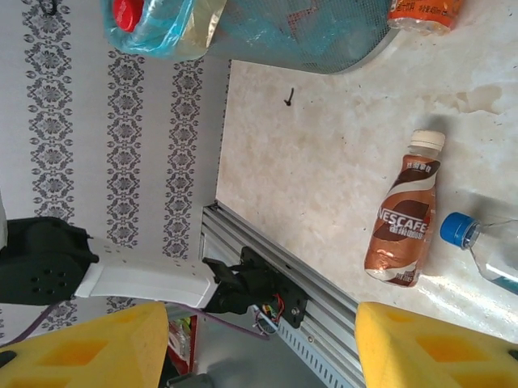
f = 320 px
<question>Horizontally speaking, is the brown bottle right of the tool tip?</question>
<answer>yes</answer>
<question>Hey, is the blue cap within 20 in of your fingertips right now?</question>
<answer>yes</answer>
<question>how much further forward from the jaw tips to the brown bottle
In inches, please.</question>
<answer>approximately 8.1 in</answer>
